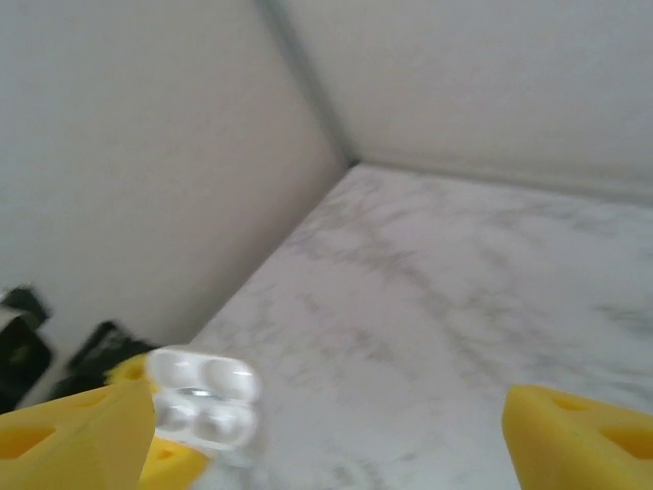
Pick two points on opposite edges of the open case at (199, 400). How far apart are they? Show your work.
Physical span ≈ 3.8 cm
Endpoints: (192, 445), (208, 354)
Apparent span = sqrt((208 - 192)^2 + (445 - 354)^2) = 92 px
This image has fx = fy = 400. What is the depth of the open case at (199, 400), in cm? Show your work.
Distance = focal length * physical span / apparent span = 400 * 3.8 / 92 = 16.5 cm
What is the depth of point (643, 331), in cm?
42.0
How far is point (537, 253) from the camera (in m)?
0.542
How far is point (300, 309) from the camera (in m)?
0.679
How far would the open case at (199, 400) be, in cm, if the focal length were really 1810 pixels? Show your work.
Distance = focal length * physical span / apparent span = 1810 * 3.8 / 92 = 74.8 cm
